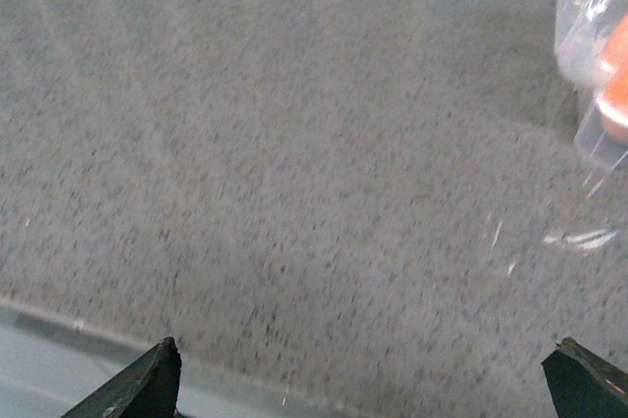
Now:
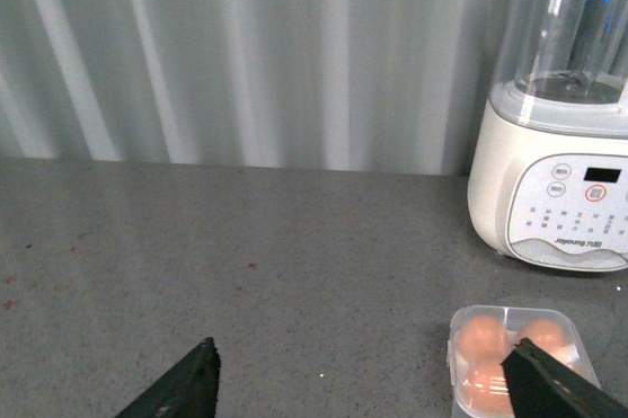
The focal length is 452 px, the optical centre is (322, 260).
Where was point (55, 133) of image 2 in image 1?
out of view
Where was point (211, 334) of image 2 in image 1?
[268, 30]
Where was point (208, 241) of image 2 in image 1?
out of view
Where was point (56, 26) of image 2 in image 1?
out of view
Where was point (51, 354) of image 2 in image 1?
[75, 33]
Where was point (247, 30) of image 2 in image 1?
out of view
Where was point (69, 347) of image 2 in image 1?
[96, 28]
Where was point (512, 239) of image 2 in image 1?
out of view
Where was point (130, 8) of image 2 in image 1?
out of view
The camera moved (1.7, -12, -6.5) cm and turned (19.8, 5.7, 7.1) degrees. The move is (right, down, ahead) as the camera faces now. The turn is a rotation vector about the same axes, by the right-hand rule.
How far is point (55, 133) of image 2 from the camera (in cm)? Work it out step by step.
Same point in image 1: out of view, so can't triangulate
Estimated depth ≈ 81.5 cm
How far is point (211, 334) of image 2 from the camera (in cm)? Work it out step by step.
Same point in image 1: (268, 30)
Lens distortion: small
Corrected for the turn = (268, 30) rotated by (-19.8, -5.7, -7.1) degrees = (213, 211)
Disparity in y = 211 - 334 = -123 px
Pixels from centre = 211 - 260 = -49 px
Depth = (focal length × move down - pixels from centre × move ahead) / disparity = (452 × (-12) - (-49) × (-6.5)) / (-123) = (-5424 - 318.5) / (-123) = -5742.5 / (-123) = 46.7 cm
